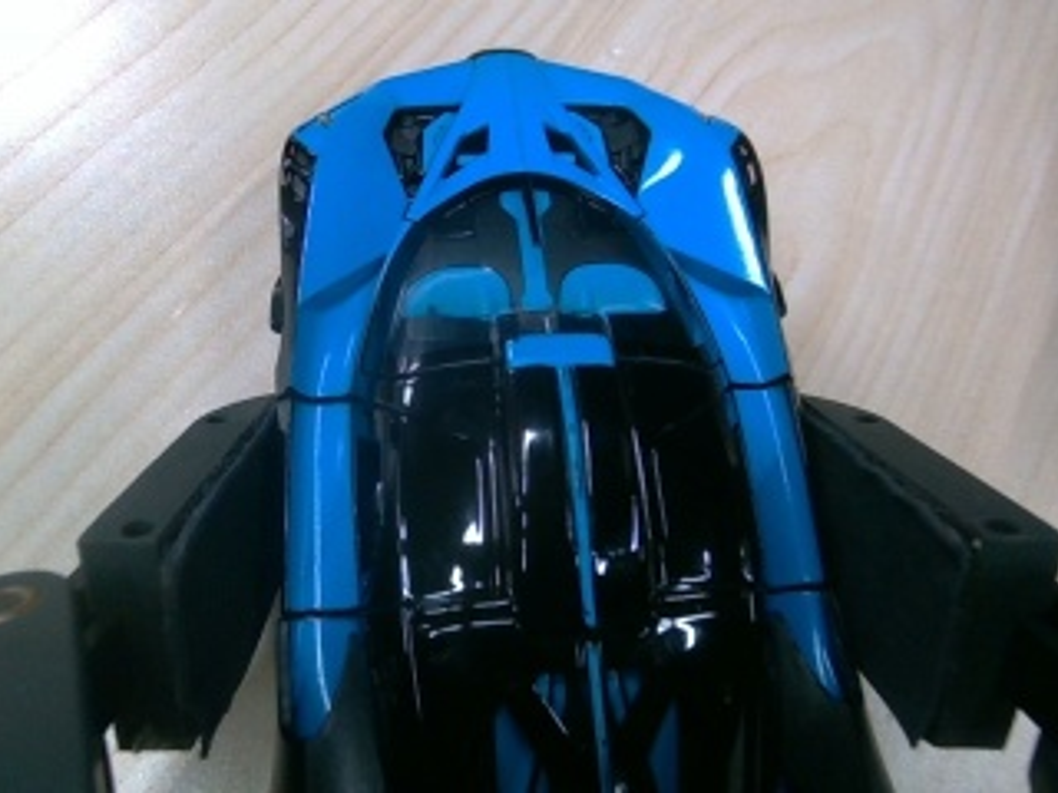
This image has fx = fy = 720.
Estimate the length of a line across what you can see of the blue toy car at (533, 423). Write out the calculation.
Real size ≈ 5.9 cm
Edges: (282, 429), (794, 417)
Size in pixels = √((794 − 282)² + (429 − 417)²) = 512 px
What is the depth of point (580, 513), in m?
0.08
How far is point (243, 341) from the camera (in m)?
0.12
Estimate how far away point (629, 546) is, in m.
0.08
